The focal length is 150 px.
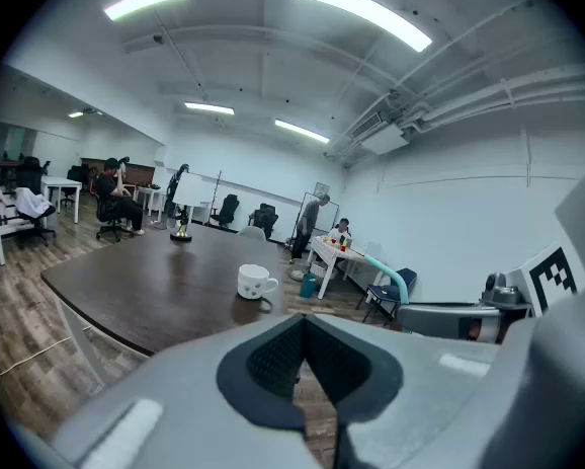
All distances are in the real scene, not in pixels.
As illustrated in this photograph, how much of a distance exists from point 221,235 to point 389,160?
3.320 meters

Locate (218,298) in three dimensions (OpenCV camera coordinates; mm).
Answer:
(-229, 193, 424)

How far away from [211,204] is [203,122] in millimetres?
2416

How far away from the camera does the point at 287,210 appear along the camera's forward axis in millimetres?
4353

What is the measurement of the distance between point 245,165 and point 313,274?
134.47 inches

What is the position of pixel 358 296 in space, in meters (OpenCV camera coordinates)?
(1.159, 1.091, 2.427)

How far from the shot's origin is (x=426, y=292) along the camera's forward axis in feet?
4.599

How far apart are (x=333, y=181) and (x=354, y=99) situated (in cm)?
243.4

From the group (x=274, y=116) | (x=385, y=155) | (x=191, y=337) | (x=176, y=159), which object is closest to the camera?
(x=191, y=337)

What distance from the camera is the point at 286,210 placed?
14.279ft

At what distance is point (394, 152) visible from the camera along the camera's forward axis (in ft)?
8.215

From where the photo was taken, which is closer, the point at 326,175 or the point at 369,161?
the point at 369,161

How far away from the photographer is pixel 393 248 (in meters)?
2.147

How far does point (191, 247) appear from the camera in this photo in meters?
0.730

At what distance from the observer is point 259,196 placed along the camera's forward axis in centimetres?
418.2

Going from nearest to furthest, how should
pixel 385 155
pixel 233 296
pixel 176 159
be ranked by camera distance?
pixel 233 296 < pixel 385 155 < pixel 176 159

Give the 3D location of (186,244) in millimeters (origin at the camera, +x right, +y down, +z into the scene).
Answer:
(-575, 53, 744)

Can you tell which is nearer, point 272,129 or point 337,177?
point 272,129

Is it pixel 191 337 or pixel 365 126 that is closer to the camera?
pixel 191 337

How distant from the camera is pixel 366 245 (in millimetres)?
2133

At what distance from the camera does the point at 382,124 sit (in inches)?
73.01

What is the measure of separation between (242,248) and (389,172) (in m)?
3.056

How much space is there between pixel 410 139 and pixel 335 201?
268.8cm
